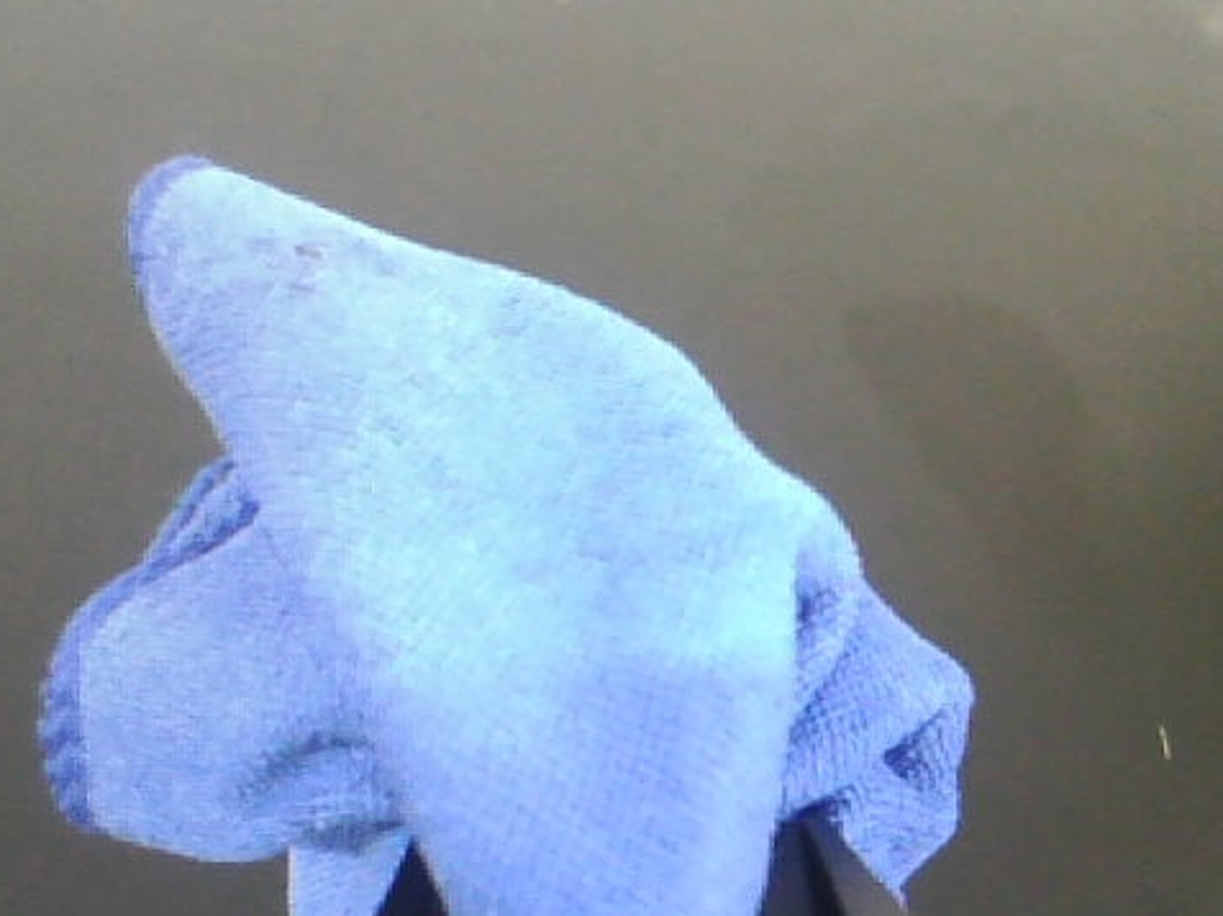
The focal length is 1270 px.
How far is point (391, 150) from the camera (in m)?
0.524
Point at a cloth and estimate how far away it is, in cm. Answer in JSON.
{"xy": [498, 642], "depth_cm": 10.5}
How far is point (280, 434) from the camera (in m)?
0.116
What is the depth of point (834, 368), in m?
0.482
